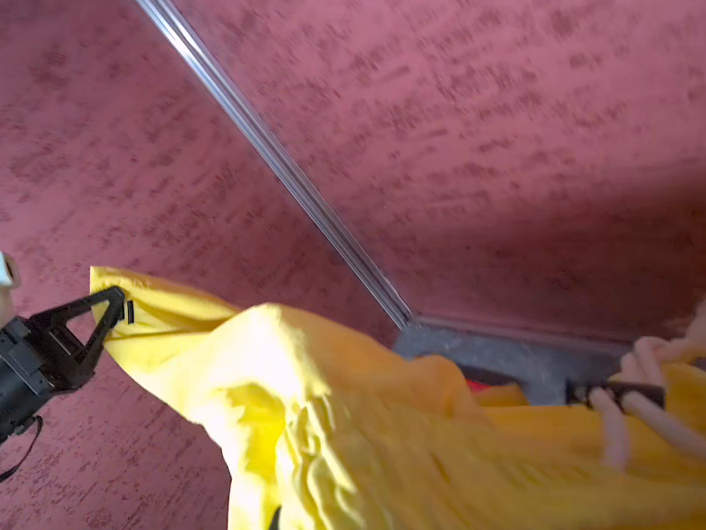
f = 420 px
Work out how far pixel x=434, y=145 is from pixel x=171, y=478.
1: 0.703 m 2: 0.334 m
1: 0.703 m
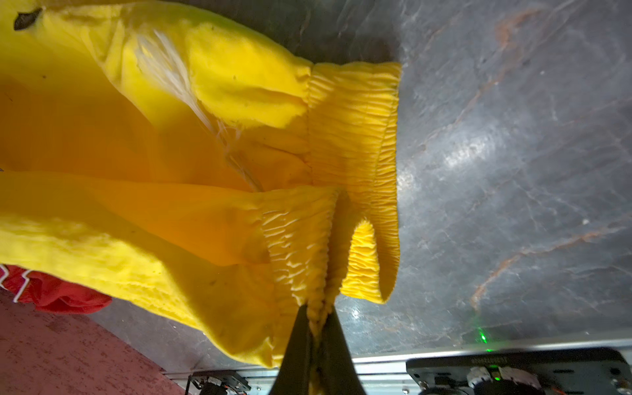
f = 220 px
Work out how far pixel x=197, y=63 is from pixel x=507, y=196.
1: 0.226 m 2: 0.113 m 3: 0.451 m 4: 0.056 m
1: 0.226 m
